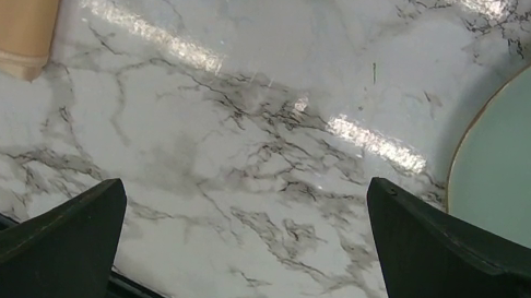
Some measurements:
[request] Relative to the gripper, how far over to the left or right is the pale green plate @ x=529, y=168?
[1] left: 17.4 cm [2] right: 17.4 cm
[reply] [2] right: 17.4 cm
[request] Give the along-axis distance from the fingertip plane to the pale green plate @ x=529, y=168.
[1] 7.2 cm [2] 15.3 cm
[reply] [1] 7.2 cm
